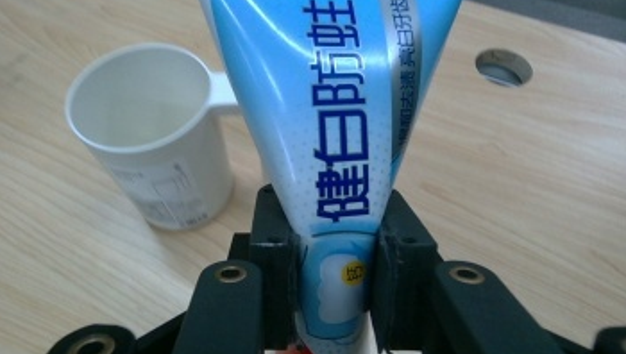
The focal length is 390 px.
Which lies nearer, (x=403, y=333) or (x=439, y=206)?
(x=403, y=333)

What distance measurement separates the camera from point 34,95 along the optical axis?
0.33 meters

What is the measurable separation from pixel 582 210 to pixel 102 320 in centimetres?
32.7

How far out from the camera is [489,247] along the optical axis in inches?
10.33

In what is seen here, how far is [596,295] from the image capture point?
24.8 cm

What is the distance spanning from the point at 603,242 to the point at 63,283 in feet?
1.16

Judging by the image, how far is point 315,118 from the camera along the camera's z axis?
7.5 cm

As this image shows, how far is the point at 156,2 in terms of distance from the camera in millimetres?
400

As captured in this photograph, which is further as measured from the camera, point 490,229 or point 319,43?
point 490,229

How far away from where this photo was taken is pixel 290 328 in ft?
0.26

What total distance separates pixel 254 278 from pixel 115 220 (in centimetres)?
23.1

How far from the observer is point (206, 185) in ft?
0.75

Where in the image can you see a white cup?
(151,134)

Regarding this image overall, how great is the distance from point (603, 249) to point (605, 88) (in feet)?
0.53

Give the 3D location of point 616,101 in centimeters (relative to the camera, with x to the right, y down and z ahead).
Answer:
(25.4, -6.4, 34.1)

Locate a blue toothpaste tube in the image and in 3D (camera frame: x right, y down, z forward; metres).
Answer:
(333, 108), at (0.004, -0.013, 0.075)

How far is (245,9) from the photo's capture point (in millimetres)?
74

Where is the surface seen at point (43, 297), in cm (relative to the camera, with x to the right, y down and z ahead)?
(-16.8, 7.6, 23.1)

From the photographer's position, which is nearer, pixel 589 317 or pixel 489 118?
pixel 589 317
